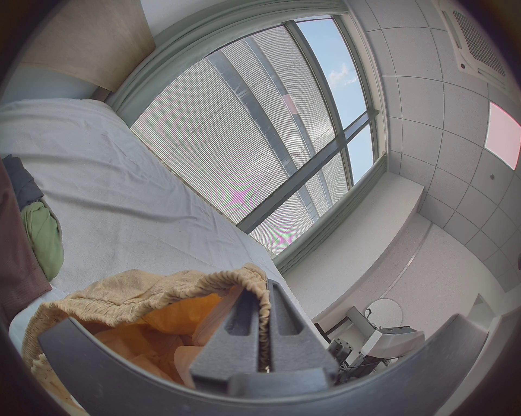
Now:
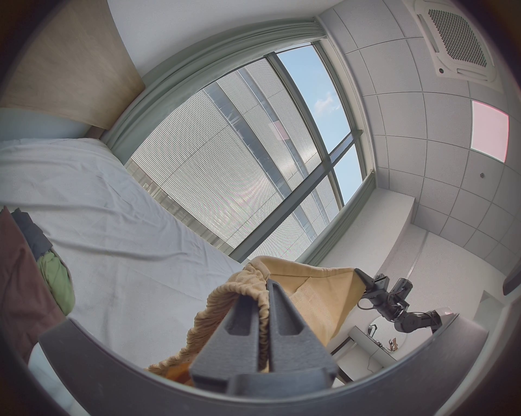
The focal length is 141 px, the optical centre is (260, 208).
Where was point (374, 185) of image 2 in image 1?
[385, 169]
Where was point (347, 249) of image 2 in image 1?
[353, 229]
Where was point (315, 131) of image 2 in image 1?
[331, 104]
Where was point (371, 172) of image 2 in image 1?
[383, 154]
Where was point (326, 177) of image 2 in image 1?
[338, 154]
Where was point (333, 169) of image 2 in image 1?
[346, 146]
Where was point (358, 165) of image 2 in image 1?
[371, 146]
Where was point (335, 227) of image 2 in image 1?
[343, 205]
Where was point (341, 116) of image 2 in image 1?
[358, 93]
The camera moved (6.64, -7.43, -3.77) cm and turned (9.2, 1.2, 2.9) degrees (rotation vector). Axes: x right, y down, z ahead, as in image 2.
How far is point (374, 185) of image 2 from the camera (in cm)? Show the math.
In image 1: (385, 169)
Lens distortion: too large to triangulate
Depth ~ 230.4 cm
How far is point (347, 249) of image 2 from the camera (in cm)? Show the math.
In image 1: (353, 229)
Lens distortion: too large to triangulate
Depth ~ 193.7 cm
